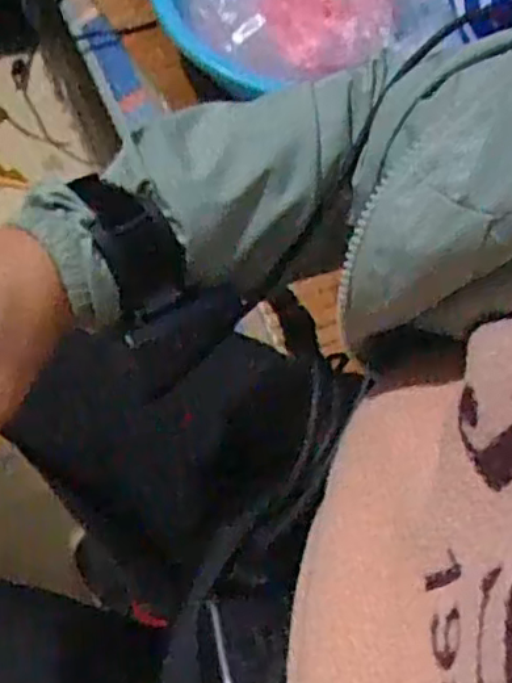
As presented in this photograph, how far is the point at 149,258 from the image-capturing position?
1.194ft

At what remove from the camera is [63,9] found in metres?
0.924

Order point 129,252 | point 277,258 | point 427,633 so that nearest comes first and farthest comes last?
point 427,633
point 129,252
point 277,258

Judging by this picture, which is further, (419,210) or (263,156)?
(263,156)

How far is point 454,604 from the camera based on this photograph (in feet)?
0.842

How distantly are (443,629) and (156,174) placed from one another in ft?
0.761

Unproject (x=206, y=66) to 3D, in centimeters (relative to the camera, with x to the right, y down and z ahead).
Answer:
(-5.0, -27.7, 77.5)

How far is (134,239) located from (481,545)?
0.203 meters

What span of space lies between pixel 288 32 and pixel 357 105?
0.439 metres

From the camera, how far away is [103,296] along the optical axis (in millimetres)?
351

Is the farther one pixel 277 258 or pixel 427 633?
pixel 277 258

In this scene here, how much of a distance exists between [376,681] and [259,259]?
209 millimetres

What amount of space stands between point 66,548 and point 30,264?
23.65 inches

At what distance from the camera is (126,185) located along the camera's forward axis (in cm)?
36.6

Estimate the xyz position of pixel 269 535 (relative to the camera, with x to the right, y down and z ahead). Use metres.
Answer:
(0.007, 0.103, 0.417)

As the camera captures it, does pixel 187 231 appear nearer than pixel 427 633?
No

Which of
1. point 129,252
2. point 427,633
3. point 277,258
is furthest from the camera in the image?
point 277,258

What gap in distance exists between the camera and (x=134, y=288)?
1.202ft

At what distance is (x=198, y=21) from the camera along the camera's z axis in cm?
76.4

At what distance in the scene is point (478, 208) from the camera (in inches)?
9.92

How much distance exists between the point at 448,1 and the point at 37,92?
0.670 metres

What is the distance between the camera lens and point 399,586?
0.279 m

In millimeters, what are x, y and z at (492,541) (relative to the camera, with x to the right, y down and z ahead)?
(74, 62, 242)
